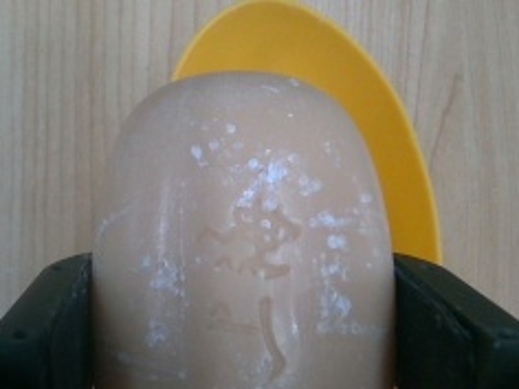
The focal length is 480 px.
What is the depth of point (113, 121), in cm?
18.3
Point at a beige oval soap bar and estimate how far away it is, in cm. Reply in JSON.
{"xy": [243, 264], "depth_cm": 7.6}
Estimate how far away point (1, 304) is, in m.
0.174
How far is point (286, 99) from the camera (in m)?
0.086
